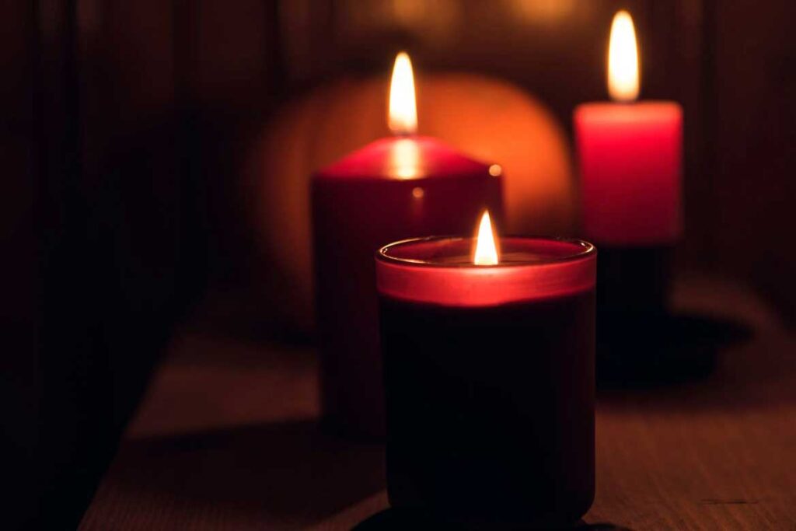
<question>Before the grasp: does the tall red candle at pixel (368, 223) fit within a 4 cm grip aperture?
A) Yes
B) No</question>
<answer>B</answer>
<question>What's the physical length of the tall red candle at pixel (368, 223)?
A) 14.8 cm
B) 4.6 cm
C) 8.3 cm</question>
<answer>A</answer>
<question>How much does the candle top edge at pixel (463, 256) measure along its longest side?
A) 13.0 cm
B) 37.0 cm
C) 21.9 cm
D) 7.7 cm</question>
<answer>D</answer>
